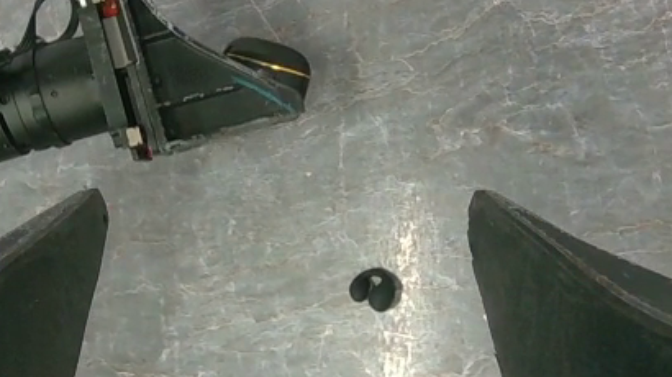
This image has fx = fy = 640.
Estimate how much forward motion is left before the fingertips draw level with the black earbud at (379, 286). Answer in cm. Number only.
8.3
To grab the black earbud at (379, 286), do I steer left or right?
right
